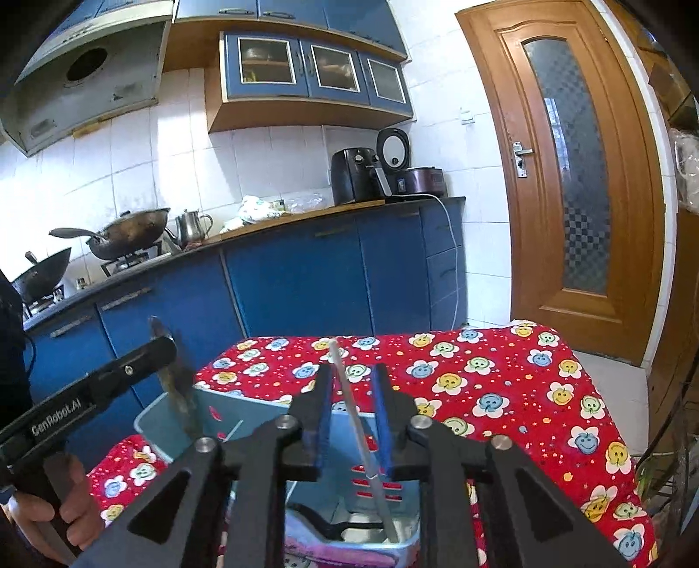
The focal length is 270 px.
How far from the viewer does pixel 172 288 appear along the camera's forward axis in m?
0.572

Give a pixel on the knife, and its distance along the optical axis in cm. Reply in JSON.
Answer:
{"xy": [174, 376], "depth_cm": 16.7}

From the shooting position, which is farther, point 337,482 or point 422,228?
point 422,228

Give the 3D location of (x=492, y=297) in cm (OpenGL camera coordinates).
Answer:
(81.5, 3.6, -138.6)

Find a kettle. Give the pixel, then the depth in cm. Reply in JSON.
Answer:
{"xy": [192, 225], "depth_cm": 90.2}

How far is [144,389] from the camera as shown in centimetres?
54.3

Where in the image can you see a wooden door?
(568,175)

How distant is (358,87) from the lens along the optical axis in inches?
40.00

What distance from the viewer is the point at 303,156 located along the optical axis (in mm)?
1247

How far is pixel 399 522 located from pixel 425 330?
1.194 meters

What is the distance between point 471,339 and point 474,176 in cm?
122.2

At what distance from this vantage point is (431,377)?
304 millimetres

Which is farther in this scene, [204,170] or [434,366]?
[204,170]

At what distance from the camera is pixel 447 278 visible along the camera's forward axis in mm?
1335

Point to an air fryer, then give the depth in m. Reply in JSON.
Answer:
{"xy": [356, 175], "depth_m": 1.104}

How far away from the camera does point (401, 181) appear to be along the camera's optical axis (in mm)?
1288

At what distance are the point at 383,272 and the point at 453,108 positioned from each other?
104.9 cm

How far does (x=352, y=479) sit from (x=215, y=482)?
5.07 inches

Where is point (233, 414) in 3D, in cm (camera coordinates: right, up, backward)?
(-8.3, -7.9, -16.6)

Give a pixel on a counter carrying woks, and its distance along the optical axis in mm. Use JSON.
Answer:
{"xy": [171, 278], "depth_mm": 567}

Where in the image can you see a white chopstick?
(358,424)

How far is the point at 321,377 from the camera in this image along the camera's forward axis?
0.108 meters

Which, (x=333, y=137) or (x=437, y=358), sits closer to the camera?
(x=437, y=358)
